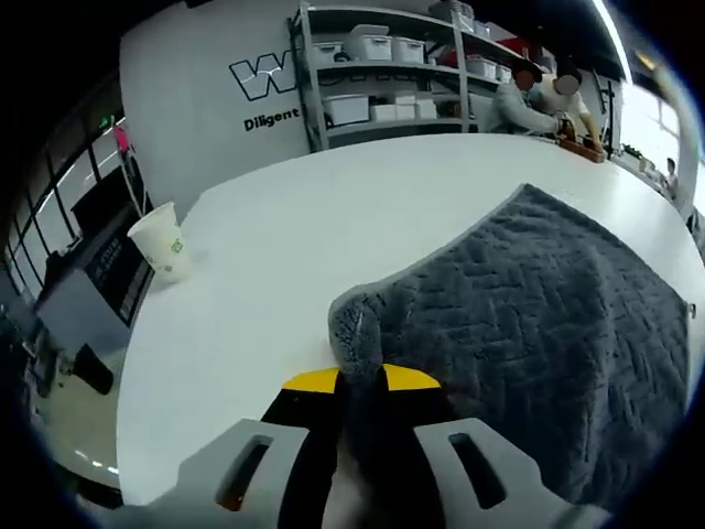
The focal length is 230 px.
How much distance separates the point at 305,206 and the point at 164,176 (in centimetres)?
218.7

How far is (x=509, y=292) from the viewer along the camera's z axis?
0.141 metres

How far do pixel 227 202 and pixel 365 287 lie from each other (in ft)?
1.343

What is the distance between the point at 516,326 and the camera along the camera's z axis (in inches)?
4.68

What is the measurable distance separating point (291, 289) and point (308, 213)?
145 millimetres

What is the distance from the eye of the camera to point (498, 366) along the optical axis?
0.102m

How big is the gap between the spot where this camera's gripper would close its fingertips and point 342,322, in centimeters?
1.9

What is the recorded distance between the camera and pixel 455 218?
0.250 meters

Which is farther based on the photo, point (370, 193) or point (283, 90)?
point (283, 90)

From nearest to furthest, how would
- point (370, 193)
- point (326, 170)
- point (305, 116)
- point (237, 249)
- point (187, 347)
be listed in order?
point (187, 347) → point (237, 249) → point (370, 193) → point (326, 170) → point (305, 116)

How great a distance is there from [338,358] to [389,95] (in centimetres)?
276.2

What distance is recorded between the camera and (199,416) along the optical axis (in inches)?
4.10

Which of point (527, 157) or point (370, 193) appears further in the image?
point (527, 157)

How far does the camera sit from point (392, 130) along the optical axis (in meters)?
2.238

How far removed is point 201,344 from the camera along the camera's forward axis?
6.00 inches

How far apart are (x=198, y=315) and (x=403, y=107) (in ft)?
7.914

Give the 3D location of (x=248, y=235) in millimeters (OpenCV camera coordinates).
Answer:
(-143, -38, 283)

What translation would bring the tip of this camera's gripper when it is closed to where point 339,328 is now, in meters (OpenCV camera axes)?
(-0.007, -0.014, 0.003)

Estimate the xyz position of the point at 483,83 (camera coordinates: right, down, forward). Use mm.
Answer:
(1647, -2359, 2003)

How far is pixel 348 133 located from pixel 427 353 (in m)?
2.373

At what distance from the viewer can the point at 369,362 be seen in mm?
109

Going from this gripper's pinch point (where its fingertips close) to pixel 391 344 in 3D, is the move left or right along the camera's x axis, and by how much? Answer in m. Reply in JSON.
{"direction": "right", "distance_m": 0.022}

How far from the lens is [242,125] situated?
170.6 centimetres

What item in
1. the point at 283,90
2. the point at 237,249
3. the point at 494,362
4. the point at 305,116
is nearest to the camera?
the point at 494,362

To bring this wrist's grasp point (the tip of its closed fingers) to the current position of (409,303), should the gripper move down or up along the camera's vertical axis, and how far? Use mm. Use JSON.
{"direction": "up", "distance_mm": 25}

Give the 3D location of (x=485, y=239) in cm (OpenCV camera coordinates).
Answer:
(11.6, -2.2, 18.7)

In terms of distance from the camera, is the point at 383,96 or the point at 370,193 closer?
the point at 370,193
